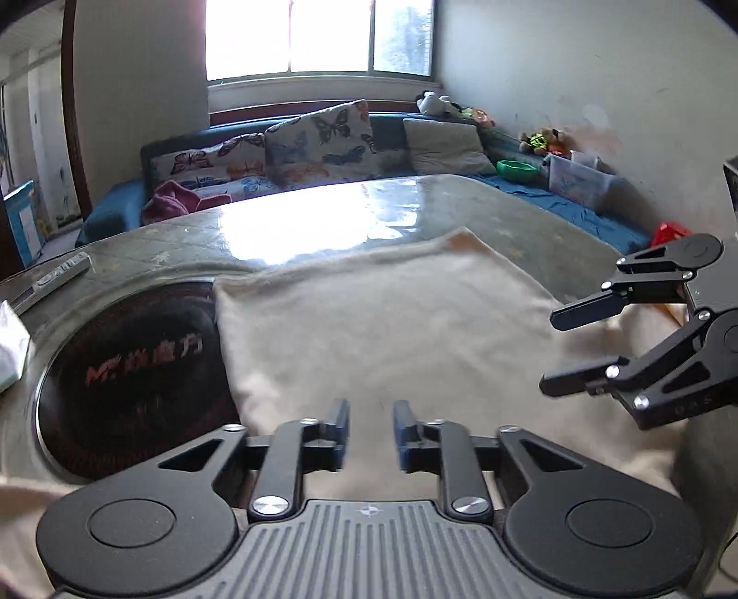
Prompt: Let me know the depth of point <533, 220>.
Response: 474 millimetres

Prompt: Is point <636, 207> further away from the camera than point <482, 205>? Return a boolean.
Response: true

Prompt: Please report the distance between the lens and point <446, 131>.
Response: 1900 millimetres

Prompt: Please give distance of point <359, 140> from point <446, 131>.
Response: 627 millimetres

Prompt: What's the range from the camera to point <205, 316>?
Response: 265 millimetres

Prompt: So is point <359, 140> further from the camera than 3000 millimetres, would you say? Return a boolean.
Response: false

